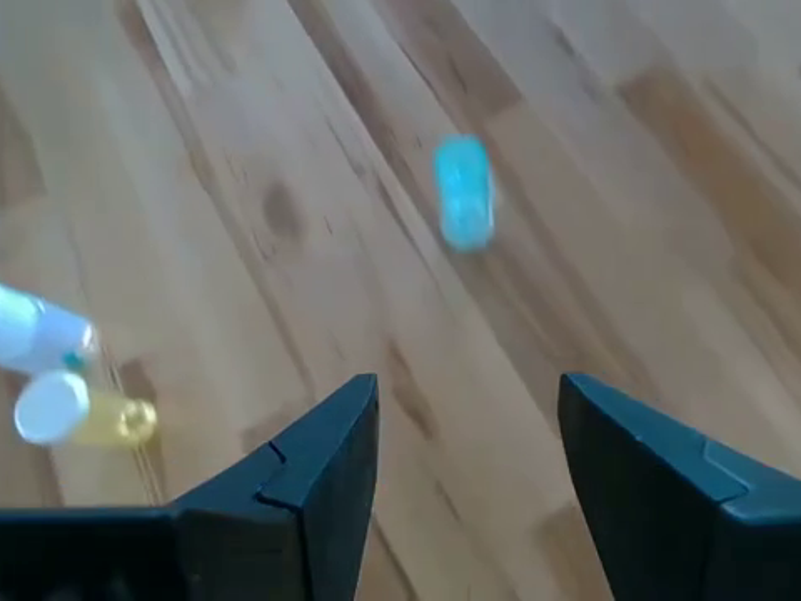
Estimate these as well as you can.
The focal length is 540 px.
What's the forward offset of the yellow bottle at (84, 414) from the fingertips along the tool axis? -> 0.084 metres
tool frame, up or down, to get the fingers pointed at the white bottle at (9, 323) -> down
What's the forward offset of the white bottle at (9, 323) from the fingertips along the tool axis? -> 0.117 metres
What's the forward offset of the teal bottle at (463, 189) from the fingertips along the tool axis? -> 0.136 metres
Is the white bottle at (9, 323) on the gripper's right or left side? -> left
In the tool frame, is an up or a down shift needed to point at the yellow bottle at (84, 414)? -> down
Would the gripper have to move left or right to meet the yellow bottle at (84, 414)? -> left
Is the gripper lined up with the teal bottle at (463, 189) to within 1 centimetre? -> no
